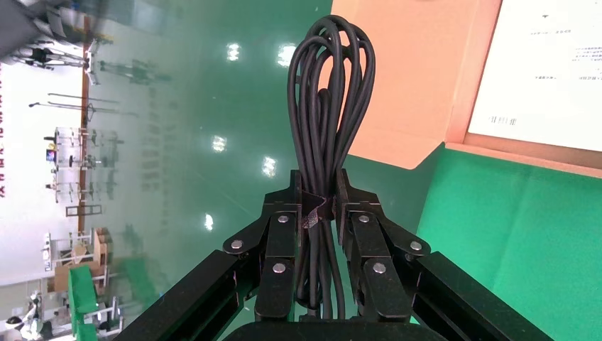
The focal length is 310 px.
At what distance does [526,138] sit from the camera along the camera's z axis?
14.08 inches

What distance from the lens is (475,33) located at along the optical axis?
1.212ft

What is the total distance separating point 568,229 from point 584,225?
14mm

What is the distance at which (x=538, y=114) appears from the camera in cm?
34.9

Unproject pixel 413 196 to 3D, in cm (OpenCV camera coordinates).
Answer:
(16.8, 3.4, 46.3)

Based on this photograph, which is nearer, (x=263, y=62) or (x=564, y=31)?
(x=564, y=31)

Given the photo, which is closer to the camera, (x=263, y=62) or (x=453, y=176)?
(x=453, y=176)

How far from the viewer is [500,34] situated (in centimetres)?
37.4

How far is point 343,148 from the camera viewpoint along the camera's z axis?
15.8cm

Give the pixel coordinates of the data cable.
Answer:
[328, 91]

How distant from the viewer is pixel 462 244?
0.414 m

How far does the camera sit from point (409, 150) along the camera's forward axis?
0.414 metres

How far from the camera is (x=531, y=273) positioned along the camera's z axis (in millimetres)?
359

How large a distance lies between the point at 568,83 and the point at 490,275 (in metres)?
0.240

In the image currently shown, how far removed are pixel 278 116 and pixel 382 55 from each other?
318mm

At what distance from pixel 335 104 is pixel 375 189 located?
0.382 m

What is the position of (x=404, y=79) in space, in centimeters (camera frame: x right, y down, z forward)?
(14.0, -12.9, 42.2)

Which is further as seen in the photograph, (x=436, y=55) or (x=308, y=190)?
(x=436, y=55)
